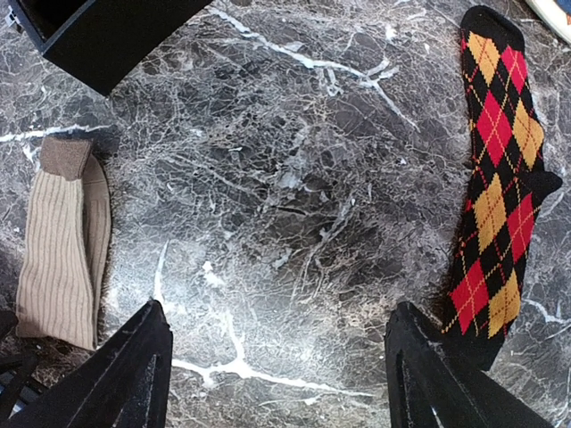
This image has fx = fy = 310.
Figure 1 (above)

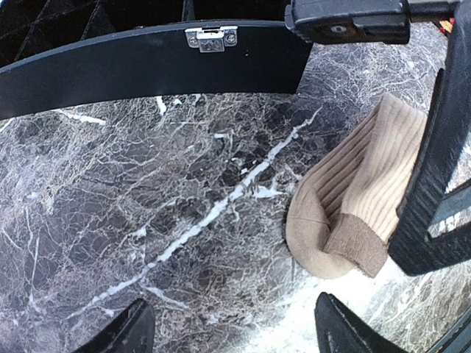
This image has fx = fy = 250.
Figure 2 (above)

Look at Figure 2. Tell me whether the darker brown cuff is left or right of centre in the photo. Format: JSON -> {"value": "right"}
